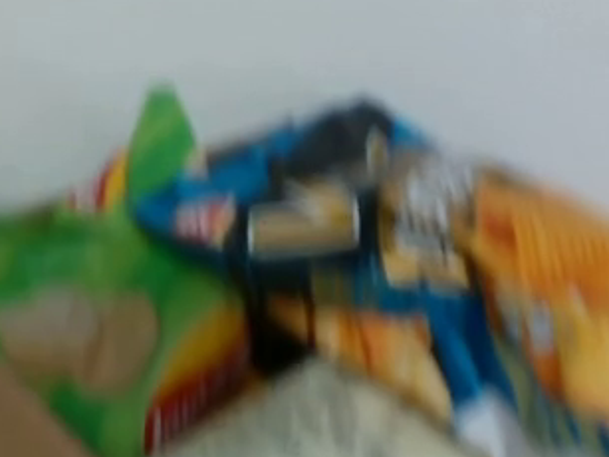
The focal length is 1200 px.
What's the camera depth reading for the spot at pixel (x=268, y=78) (cm)? Digits only. Answer: 48.8
Depth estimate for the spot at pixel (x=270, y=110), please. Measure in cm. Digits only. Answer: 49.2
Estimate how far from the lens the chip bag at (x=532, y=304) is. Measure in cm. Digits only. Answer: 38.0
Work out how far the spot at pixel (x=274, y=142) is from the camera's viewpoint. Measure in cm. Digits only. Answer: 41.8
Check which of the spot at pixel (x=2, y=16) and the spot at pixel (x=528, y=384) is farther from the camera. Answer: spot at pixel (x=2, y=16)
How far apart are the spot at pixel (x=528, y=384) and the chip bag at (x=532, y=304) in real space, point to point (cm)? Digits only. Answer: 2.5
What is the true 3D distance from the spot at pixel (x=270, y=110) to the spot at pixel (x=479, y=332) (cm)? Digits only. Answer: 15.4
